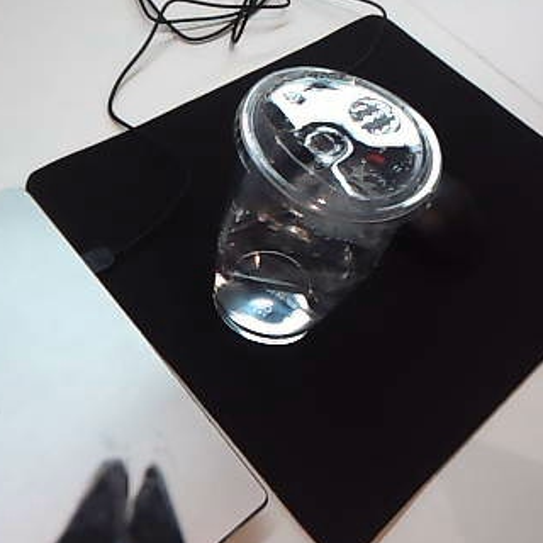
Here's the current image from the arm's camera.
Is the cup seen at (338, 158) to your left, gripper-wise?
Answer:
nope
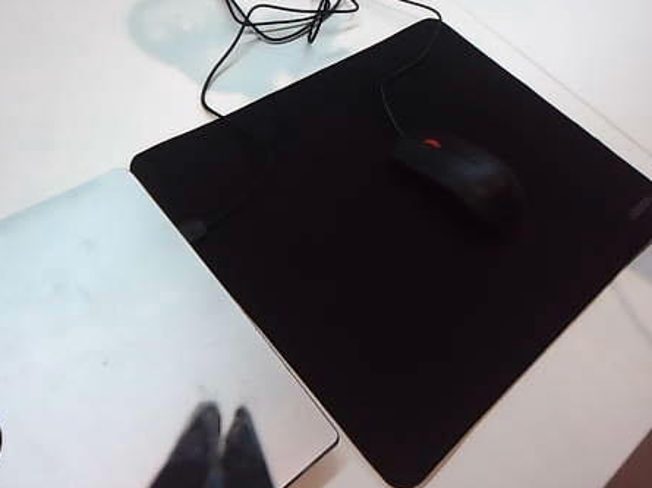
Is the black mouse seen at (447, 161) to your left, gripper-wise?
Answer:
nope
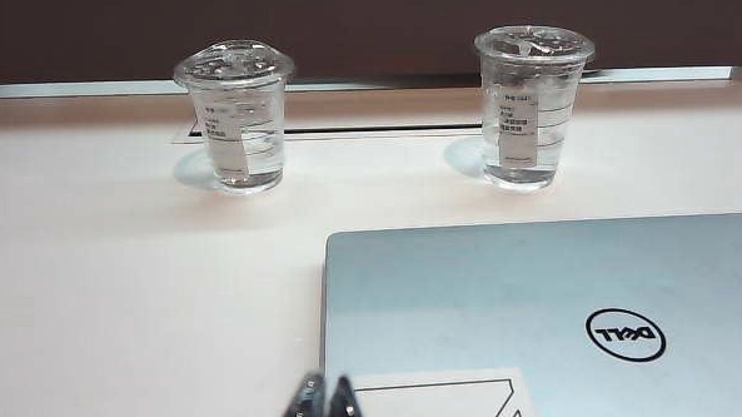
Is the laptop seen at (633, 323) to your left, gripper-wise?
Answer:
nope
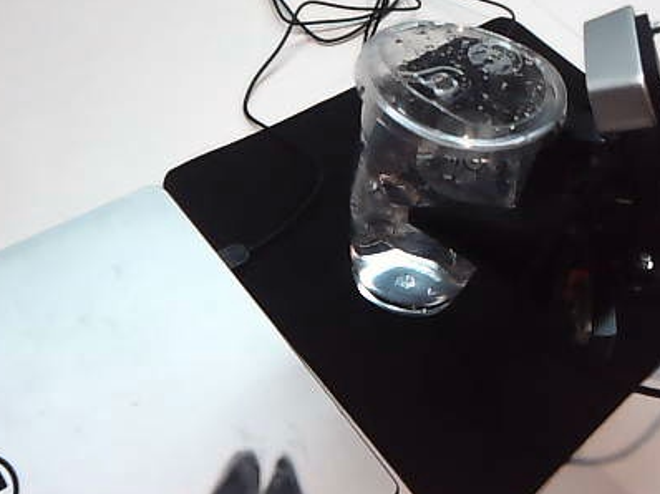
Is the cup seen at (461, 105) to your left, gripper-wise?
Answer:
nope
